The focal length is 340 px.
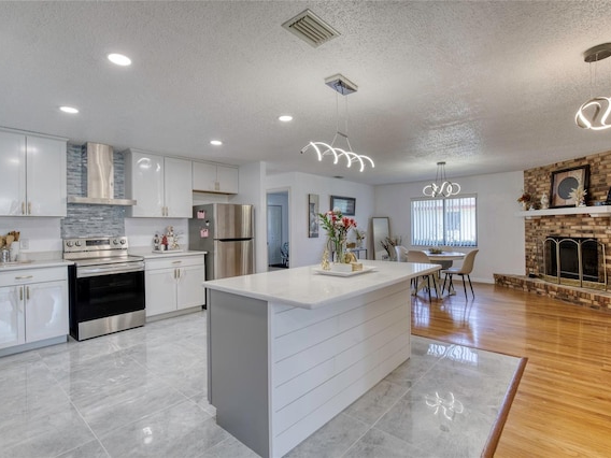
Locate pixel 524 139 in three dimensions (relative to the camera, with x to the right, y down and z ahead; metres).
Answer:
(2.77, -1.14, 4.33)

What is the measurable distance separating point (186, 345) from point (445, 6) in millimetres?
3668

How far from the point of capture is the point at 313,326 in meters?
2.21

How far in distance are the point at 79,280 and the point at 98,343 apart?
0.74 meters

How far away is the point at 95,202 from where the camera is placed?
4.13m

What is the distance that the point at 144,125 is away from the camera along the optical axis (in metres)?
3.49

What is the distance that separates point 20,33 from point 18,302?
2.76 meters

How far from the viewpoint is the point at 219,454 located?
195 centimetres

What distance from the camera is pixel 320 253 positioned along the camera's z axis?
7345mm

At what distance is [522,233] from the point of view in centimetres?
694

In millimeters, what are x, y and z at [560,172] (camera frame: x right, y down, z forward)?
(4524, -1003, 6071)

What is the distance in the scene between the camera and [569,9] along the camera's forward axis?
176cm

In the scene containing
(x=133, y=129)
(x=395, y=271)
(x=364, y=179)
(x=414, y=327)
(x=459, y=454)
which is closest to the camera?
(x=459, y=454)

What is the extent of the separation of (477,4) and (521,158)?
186 inches

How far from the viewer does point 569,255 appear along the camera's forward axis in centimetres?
598

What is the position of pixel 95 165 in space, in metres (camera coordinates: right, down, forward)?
(-2.67, -0.81, 4.20)

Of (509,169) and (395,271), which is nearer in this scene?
(395,271)

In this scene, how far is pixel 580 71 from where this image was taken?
2446mm

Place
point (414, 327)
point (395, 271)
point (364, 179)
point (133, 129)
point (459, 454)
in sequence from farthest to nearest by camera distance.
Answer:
point (364, 179)
point (414, 327)
point (133, 129)
point (395, 271)
point (459, 454)

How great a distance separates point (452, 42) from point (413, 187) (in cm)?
666

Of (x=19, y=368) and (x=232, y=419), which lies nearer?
(x=232, y=419)

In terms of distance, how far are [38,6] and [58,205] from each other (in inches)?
113

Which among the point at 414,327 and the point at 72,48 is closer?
the point at 72,48
